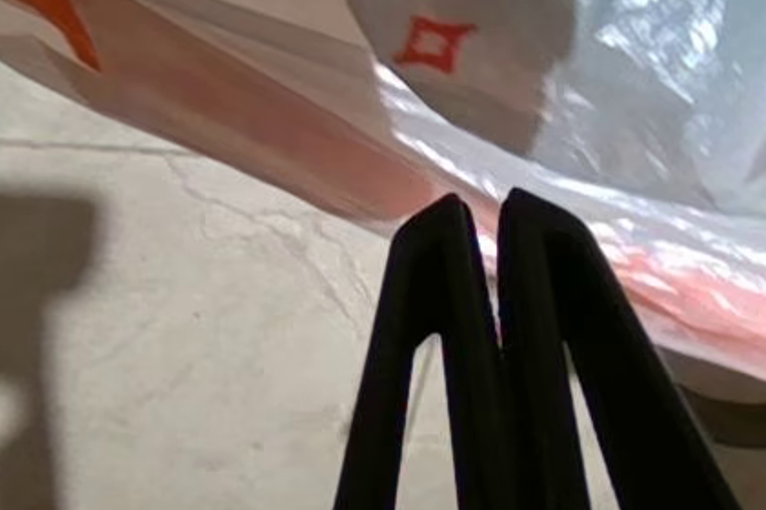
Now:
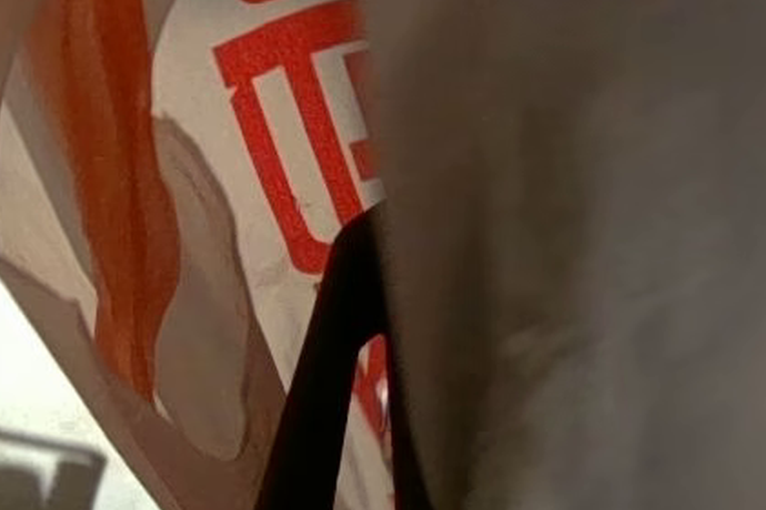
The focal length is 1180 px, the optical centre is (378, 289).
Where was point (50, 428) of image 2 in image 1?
out of view
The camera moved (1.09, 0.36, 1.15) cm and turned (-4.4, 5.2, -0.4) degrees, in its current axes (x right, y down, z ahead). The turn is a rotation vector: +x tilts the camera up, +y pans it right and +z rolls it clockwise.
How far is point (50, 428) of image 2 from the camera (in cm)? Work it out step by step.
In image 1: out of view, so can't triangulate
Estimated depth ≈ 52.6 cm
